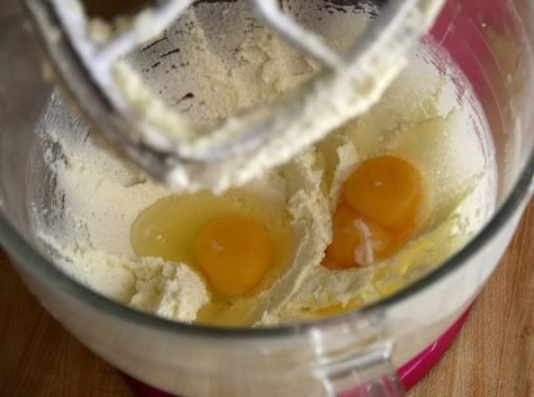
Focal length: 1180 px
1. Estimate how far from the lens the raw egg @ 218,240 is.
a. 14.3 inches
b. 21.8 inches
b
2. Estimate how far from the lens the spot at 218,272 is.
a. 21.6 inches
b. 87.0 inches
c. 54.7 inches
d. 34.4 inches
a
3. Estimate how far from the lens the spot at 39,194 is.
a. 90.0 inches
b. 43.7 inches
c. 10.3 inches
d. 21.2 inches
d
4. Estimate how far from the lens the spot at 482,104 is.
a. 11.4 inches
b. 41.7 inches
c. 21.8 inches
c
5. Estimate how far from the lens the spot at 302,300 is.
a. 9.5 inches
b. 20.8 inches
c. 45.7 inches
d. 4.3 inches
b
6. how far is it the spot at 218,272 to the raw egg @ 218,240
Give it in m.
0.015 metres
